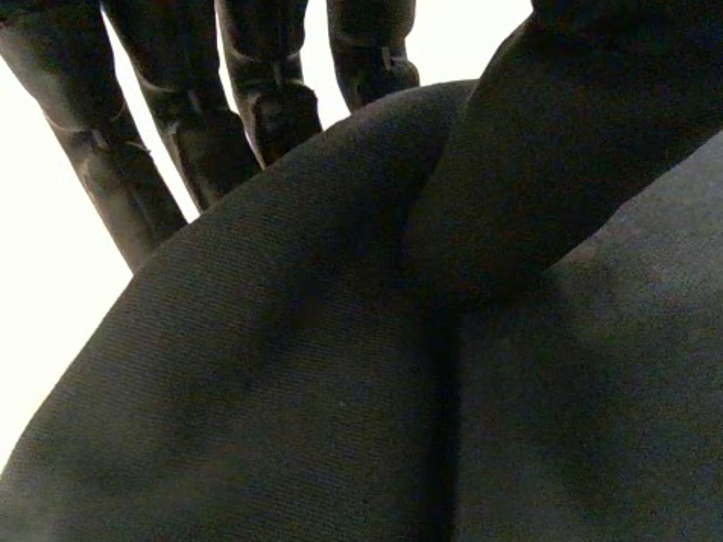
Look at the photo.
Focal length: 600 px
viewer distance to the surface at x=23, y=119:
59 cm
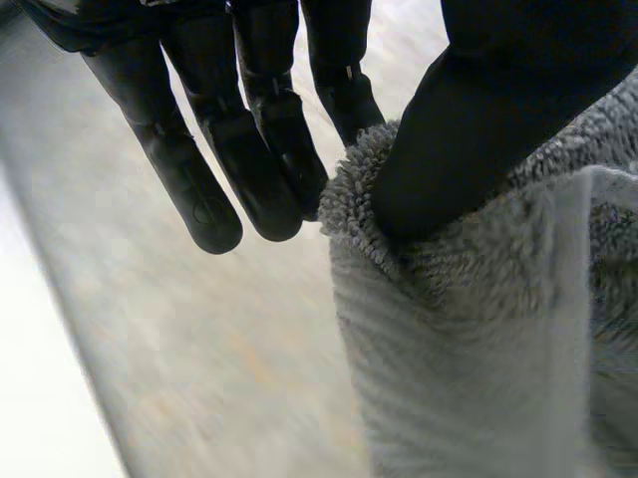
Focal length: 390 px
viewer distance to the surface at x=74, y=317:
63 cm
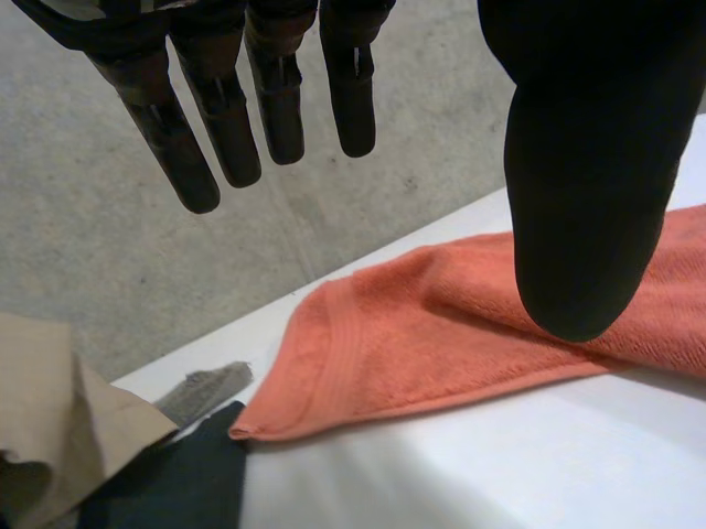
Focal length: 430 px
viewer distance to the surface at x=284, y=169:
62 cm
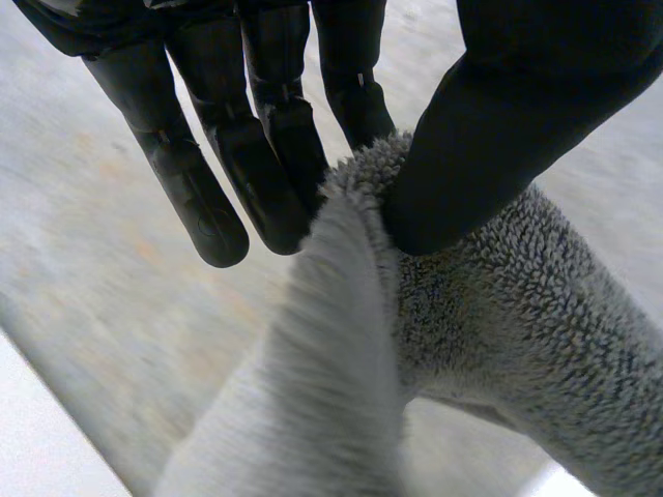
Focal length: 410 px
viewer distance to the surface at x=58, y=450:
54 cm
